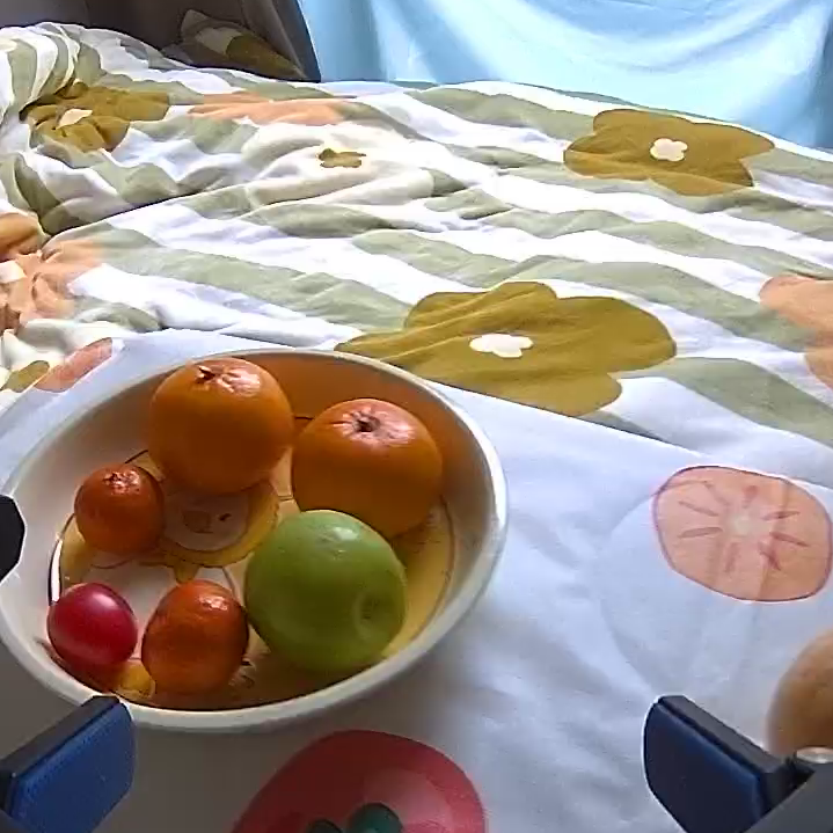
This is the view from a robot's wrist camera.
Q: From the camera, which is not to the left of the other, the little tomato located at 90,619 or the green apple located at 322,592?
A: The green apple
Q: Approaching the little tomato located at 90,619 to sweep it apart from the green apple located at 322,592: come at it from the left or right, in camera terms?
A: Right
